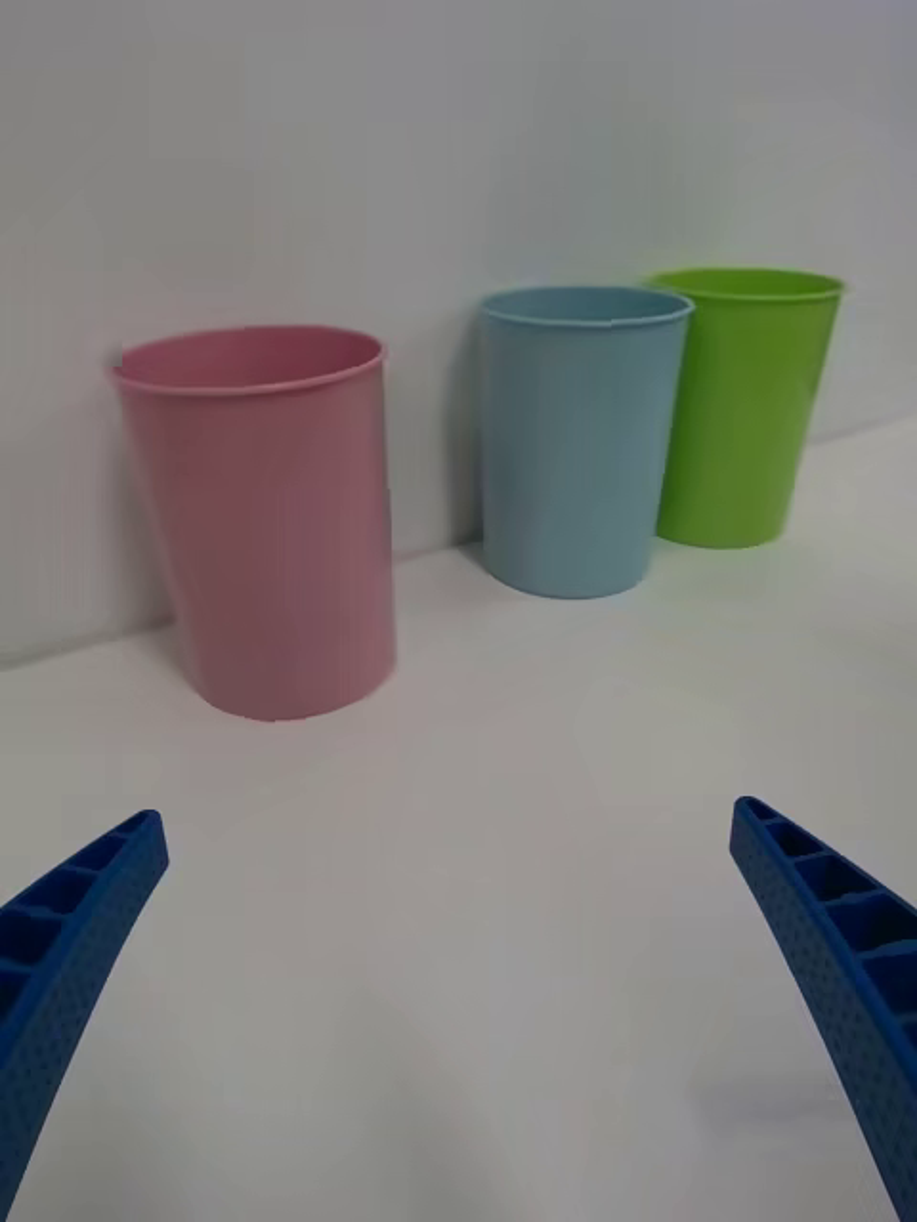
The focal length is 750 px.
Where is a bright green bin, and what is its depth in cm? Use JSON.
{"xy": [734, 405], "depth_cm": 61.7}
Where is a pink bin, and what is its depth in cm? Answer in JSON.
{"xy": [262, 520], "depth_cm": 41.9}
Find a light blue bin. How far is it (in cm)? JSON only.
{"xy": [577, 440], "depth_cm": 54.9}
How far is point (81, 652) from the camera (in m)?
0.582
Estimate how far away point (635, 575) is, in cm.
62.7
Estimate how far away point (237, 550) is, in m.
0.429
